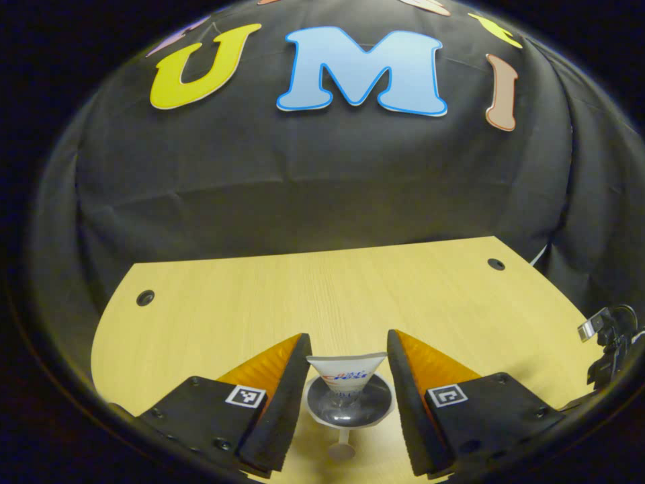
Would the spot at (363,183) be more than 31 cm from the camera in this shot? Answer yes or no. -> Yes.
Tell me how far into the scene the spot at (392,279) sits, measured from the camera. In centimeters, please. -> 41.7
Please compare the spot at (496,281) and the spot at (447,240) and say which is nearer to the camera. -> spot at (496,281)
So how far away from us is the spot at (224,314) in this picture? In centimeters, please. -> 33.8
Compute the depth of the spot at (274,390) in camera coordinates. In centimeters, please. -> 7.4
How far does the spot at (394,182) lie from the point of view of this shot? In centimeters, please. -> 47.1
